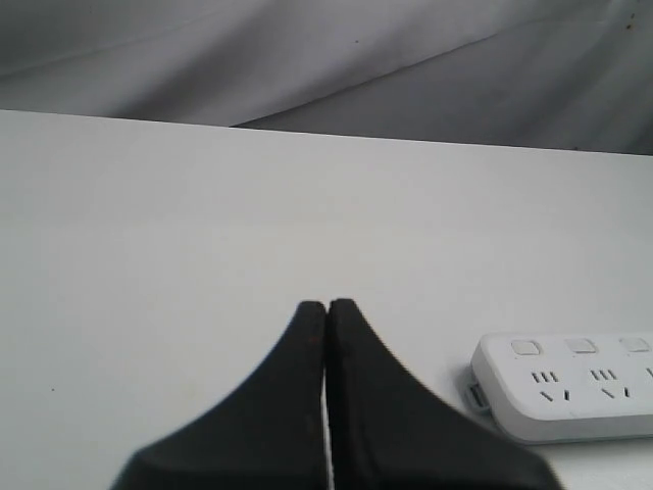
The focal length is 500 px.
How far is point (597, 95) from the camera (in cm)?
99.1
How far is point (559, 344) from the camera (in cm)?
33.1
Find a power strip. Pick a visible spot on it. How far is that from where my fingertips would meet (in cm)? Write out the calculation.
Where the fingertips would meet: pixel (331, 356), depth ≈ 12.0 cm
Power strip: pixel (552, 388), depth ≈ 30.0 cm
Ahead = object depth - fingertip depth = 30.0 - 12.0 = 18.0 cm
Right of the fingertips ≈ 13.3 cm
Down from the fingertips ≈ 6.6 cm
Distance = √(ahead² + right² + down²) = √(18.0² + 13.3² + 6.6²) = 23.3 cm
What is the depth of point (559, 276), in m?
0.450
